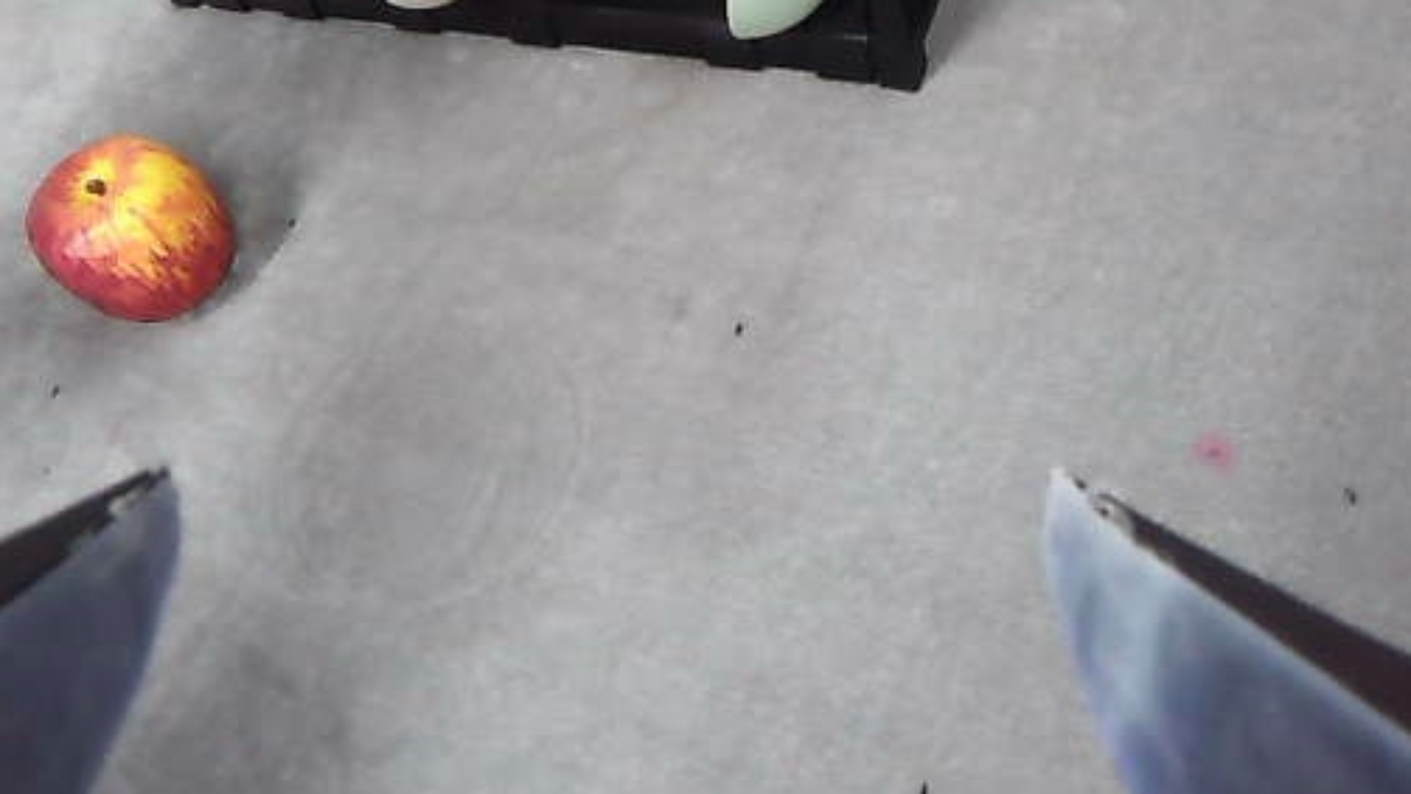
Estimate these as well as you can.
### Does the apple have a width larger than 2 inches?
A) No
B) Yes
B

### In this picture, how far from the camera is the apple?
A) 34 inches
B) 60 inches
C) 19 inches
C

